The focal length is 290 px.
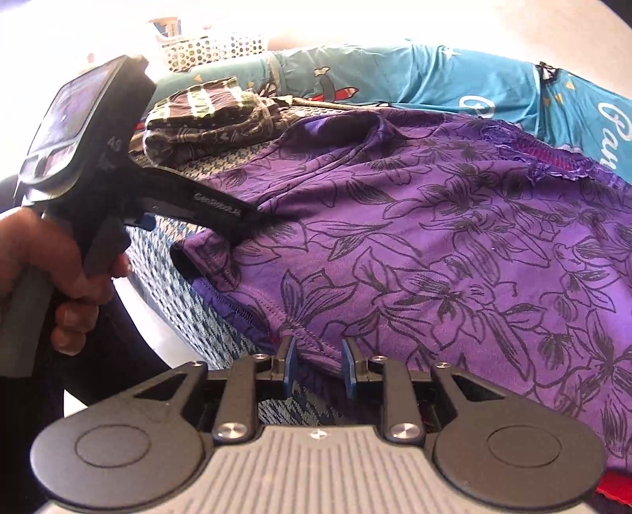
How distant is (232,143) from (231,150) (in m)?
0.013

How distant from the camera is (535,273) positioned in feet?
0.600

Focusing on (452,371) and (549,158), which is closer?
(452,371)

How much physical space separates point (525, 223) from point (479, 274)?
0.369ft

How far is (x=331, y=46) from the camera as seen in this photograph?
0.595 metres

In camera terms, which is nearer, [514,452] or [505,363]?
[514,452]

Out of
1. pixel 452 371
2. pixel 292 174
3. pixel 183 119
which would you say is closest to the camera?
pixel 452 371

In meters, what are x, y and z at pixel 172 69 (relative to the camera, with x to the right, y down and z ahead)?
(-0.382, -0.540, 0.566)

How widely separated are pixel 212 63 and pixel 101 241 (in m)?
0.722

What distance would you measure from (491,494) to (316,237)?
0.216 meters

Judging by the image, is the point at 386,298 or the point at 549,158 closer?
the point at 386,298

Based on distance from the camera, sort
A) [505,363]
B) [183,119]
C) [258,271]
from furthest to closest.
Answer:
[183,119] > [258,271] > [505,363]

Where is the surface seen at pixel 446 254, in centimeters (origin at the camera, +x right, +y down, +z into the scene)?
(9.9, -1.6, 21.1)

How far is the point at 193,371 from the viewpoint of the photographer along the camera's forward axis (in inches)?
3.18

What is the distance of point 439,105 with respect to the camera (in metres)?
0.497

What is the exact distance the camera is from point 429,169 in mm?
298

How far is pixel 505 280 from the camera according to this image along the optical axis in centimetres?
18.0

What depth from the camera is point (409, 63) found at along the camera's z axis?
49.4cm

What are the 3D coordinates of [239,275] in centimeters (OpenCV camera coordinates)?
(-6.1, 0.0, 22.8)

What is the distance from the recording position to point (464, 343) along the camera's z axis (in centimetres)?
15.1

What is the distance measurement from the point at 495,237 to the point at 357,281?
0.135 metres

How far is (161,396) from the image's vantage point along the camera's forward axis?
0.072 m

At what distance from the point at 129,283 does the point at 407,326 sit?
635mm
